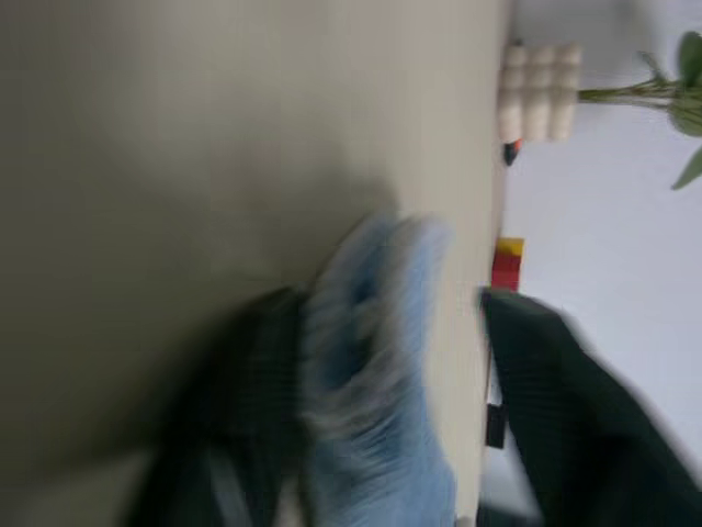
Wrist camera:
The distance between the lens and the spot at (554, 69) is 463mm.
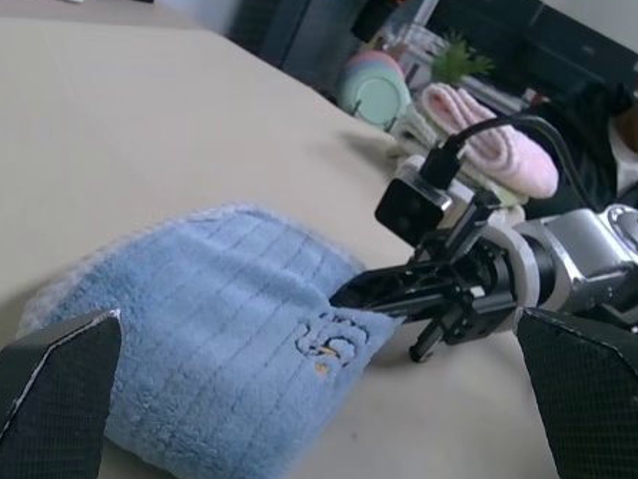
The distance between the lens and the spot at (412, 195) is 373mm.
